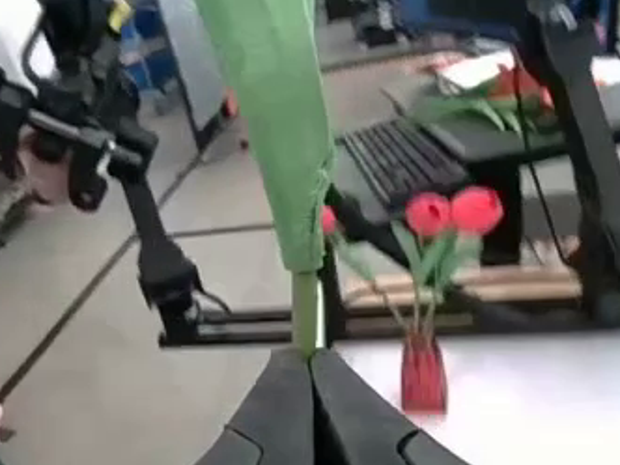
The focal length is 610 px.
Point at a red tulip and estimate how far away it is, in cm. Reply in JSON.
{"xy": [475, 204], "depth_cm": 51.7}
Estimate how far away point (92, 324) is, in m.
2.958
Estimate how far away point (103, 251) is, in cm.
375.5
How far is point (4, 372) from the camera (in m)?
2.719
